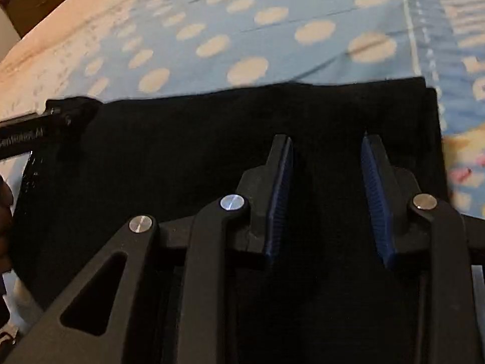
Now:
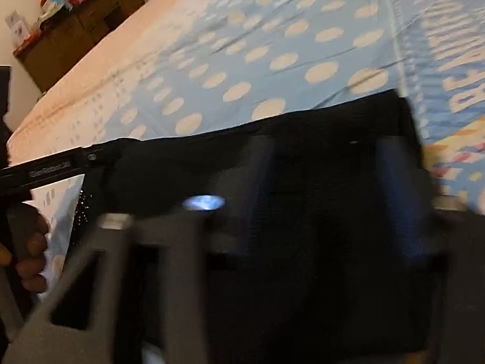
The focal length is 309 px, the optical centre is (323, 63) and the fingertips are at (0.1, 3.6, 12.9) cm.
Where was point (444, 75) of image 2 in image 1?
[464, 53]
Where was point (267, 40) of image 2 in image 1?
out of view
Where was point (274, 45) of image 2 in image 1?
out of view
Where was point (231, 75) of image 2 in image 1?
[209, 27]
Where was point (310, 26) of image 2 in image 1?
out of view
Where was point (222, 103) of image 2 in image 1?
[195, 58]
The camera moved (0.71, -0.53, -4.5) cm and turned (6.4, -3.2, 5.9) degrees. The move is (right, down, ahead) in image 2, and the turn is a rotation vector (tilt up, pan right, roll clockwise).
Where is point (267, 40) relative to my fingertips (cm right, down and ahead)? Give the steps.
Match in image 1: out of view, so can't triangulate
Depth ≈ 37.5 cm
Right of the camera ≈ -7.0 cm
Down from the camera ≈ -2.7 cm
Offset = (right, down, depth) - fingertips = (-7.0, -2.7, 37.5) - (0.1, 3.6, 12.9) = (-7.1, -6.3, 24.6) cm
Is that point where the fingertips would close? no
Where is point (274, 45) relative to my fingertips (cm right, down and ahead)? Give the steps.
Match in image 1: out of view, so can't triangulate
Depth ≈ 35.6 cm
Right of the camera = (x - centre x) × depth / focal length = (274 - 323) × 35.6 / 309 = -5.6 cm
Down from the camera = (y - centre y) × depth / focal length = (45 - 63) × 35.6 / 309 = -2.1 cm
Offset = (right, down, depth) - fingertips = (-5.6, -2.1, 35.6) - (0.1, 3.6, 12.9) = (-5.7, -5.7, 22.7) cm
Is that point where the fingertips would close? no
